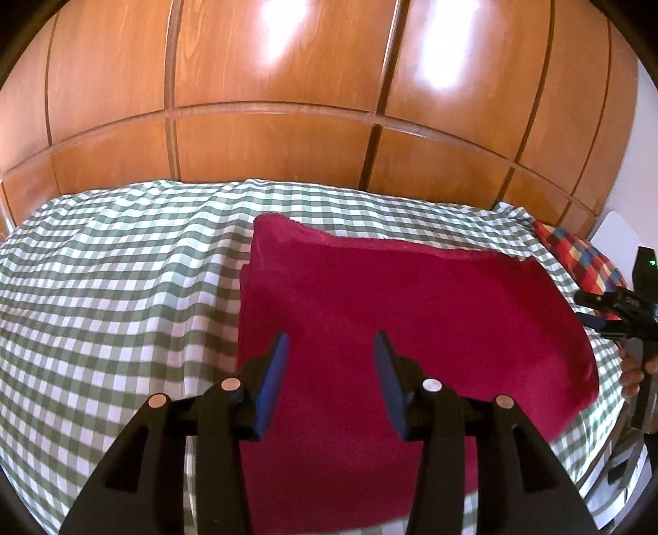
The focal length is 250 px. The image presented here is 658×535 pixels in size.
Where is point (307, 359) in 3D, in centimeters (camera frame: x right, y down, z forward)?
(-1.6, 5.7, 17.2)

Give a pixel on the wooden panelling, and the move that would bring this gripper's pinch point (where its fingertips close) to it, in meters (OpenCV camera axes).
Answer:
(288,103), offset (-0.076, -0.355, 0.250)

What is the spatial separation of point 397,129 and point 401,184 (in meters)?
0.129

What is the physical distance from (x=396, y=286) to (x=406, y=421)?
174 millimetres

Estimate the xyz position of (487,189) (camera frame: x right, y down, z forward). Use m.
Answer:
(0.412, -0.234, 0.546)

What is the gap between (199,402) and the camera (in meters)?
0.067

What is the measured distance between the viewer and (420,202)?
0.478 meters

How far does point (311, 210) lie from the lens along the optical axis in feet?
1.251

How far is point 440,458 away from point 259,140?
0.510 m

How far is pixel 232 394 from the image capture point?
6.9cm

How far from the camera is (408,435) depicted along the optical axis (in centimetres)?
6.5

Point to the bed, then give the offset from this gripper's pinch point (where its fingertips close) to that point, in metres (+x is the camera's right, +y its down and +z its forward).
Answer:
(115, 288), offset (-0.258, -0.023, 0.095)

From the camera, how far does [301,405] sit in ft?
0.485

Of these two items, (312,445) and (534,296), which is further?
(534,296)

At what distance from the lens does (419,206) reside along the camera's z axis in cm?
46.0

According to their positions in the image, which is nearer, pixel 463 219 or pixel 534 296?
pixel 534 296

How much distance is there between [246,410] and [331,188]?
430 mm

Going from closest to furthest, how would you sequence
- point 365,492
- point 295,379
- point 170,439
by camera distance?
point 170,439 < point 365,492 < point 295,379

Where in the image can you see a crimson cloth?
(411, 329)

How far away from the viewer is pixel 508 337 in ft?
0.704
